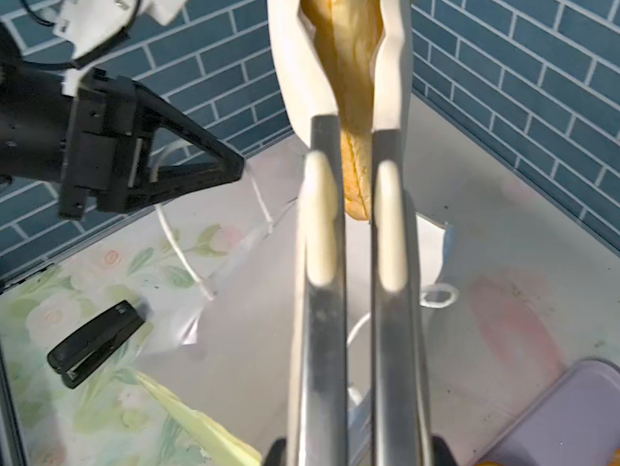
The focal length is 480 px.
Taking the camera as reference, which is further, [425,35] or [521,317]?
[425,35]

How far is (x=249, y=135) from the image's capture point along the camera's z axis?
861 millimetres

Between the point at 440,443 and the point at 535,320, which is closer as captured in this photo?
the point at 440,443

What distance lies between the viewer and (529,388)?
0.549 m

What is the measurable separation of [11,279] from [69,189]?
1.971ft

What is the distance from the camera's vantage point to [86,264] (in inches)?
28.52

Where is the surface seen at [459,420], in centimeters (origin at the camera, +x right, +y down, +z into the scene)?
(16.9, 19.3, 54.2)

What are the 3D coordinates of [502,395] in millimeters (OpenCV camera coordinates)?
(223, 171, 549)

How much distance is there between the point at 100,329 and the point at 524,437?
501 millimetres

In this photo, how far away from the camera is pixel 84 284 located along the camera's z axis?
70.6 centimetres

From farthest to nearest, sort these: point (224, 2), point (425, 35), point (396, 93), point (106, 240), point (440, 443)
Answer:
point (425, 35) > point (106, 240) > point (224, 2) > point (396, 93) > point (440, 443)

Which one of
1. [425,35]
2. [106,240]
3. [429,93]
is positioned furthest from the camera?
[429,93]

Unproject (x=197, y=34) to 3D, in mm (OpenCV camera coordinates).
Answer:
(-157, -267, 685)

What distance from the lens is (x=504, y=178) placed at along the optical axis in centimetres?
73.2

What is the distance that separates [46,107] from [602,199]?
2.186 feet

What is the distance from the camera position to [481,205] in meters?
0.707

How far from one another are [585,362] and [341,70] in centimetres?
56.6

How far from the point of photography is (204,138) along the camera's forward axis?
301 millimetres

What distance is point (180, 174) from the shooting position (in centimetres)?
30.6

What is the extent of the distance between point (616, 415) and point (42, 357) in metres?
0.684

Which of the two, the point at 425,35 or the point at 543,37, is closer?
the point at 543,37

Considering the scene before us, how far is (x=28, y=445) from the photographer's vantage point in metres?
0.592

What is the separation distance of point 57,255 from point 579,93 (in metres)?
0.799
